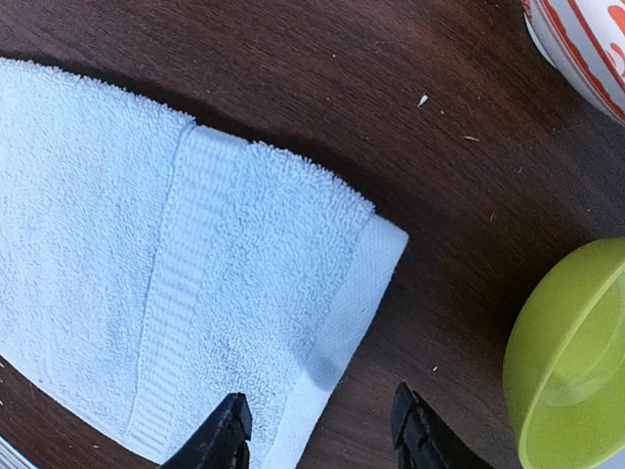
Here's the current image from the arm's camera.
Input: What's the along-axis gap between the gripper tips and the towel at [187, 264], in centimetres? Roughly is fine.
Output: 4 cm
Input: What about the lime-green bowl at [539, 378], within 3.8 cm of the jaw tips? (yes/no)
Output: no
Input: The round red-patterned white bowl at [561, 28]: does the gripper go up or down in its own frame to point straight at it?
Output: up
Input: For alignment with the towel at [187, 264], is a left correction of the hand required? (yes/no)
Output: yes
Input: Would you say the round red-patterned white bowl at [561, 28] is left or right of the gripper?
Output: right
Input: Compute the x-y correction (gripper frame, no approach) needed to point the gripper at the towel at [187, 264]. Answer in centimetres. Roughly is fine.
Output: left by 5 cm, up by 3 cm
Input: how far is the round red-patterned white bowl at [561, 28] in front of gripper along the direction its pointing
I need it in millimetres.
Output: 15 mm
